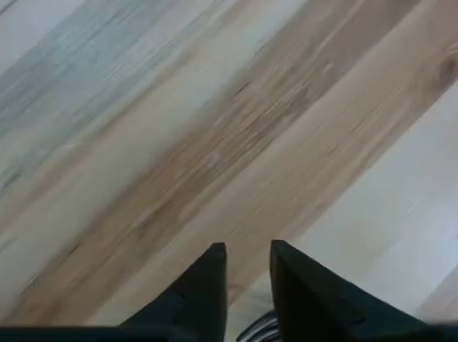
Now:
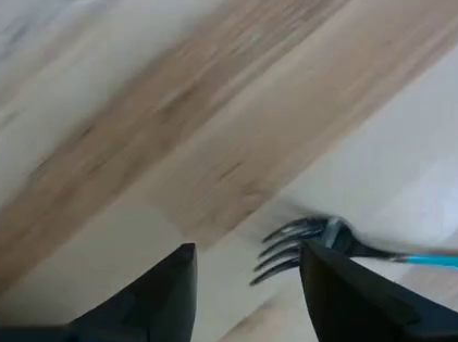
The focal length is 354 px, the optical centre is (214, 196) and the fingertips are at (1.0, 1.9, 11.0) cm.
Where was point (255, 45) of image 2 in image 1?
[215, 165]
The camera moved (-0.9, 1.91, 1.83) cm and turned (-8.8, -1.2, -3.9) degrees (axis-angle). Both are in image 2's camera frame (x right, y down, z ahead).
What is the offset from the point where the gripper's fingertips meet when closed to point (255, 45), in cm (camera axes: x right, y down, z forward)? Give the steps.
Match in image 1: (215, 165)
Lens distortion: small
Without the rotation = (215, 165) rotated by (8.8, 1.2, 3.9) degrees = (227, 109)
Disparity in y = 109 - 45 = 64 px
Pixels from centre = 109 - 196 = -87 px
Depth = (focal length · move down - pixels from centre · move ahead) / disparity = (354 · 1.91 - (-87) · 1.83) / 64 = (676.14 - (-159.21)) / 64 = 835.35 / 64 = 13.1 cm
Right of the camera = (x - centre x) · depth / focal length = (255 - 214) · 13.1 / 354 = 1.5 cm
Down from the camera = (y - centre y) · depth / focal length = (45 - 196) · 13.1 / 354 = -5.6 cm
Offset = (right, down, depth) - fingertips = (1.5, -5.6, 13.1) - (1.0, 1.9, 11.0) = (0.5, -7.5, 2.1) cm
Between the fingers? no
